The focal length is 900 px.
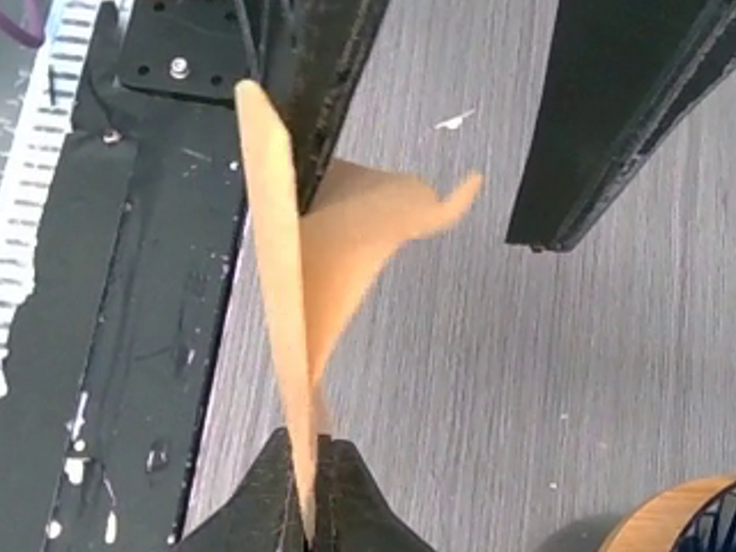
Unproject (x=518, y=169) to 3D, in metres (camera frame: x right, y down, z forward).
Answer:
(0.079, -0.056, 0.486)

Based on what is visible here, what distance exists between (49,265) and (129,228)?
0.148 ft

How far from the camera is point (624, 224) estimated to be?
0.478m

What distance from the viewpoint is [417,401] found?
0.444 meters

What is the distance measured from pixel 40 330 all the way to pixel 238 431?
0.372ft

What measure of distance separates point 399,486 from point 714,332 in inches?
7.01

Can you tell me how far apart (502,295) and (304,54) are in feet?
1.061

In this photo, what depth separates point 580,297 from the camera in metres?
0.464

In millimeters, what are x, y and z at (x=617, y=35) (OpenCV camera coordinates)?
(49, -47, 183)

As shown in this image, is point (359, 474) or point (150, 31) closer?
point (359, 474)

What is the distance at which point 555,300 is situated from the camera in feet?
1.520

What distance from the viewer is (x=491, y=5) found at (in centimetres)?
51.9

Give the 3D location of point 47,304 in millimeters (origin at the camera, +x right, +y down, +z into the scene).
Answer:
(-163, 15, 451)

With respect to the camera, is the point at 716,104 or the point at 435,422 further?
the point at 716,104

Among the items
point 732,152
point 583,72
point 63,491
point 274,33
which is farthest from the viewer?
point 732,152

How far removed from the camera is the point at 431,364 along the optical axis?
0.450 meters

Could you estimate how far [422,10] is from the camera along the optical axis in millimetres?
516

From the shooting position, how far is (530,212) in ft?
0.676

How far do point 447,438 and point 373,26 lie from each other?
31.4cm

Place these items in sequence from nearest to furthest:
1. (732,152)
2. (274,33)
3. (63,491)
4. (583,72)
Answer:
(274,33) → (583,72) → (63,491) → (732,152)

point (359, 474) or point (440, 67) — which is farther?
point (440, 67)

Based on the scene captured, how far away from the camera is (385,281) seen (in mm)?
464

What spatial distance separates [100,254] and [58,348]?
5.3cm
